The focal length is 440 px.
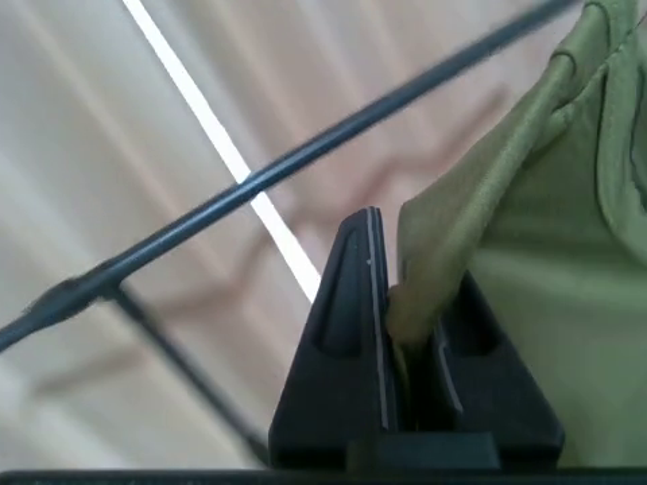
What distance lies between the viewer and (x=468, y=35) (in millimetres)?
603

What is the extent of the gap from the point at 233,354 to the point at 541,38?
0.659m

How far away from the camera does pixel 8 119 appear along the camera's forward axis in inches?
19.71

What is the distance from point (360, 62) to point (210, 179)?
0.247m

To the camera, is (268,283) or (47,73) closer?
(47,73)

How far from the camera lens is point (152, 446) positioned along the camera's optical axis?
0.693 metres

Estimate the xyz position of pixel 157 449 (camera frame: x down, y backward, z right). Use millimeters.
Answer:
(318, -698, -254)

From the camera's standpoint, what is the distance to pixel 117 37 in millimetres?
504

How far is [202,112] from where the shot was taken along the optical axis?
0.549 metres

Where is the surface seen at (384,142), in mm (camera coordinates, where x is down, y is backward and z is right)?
(-139, -610, 85)

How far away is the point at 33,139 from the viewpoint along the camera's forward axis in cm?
51.4

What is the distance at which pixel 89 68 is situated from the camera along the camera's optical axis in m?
0.515

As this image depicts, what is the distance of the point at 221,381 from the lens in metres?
0.673

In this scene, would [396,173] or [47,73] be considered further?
[396,173]

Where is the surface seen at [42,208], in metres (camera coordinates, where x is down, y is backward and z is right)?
(-0.040, -0.532, -0.322)

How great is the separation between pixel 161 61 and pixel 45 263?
282 mm

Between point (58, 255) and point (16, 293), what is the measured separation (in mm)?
72

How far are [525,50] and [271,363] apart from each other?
61.4 centimetres

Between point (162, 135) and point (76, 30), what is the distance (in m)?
0.134

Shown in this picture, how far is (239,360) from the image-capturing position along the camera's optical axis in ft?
2.249
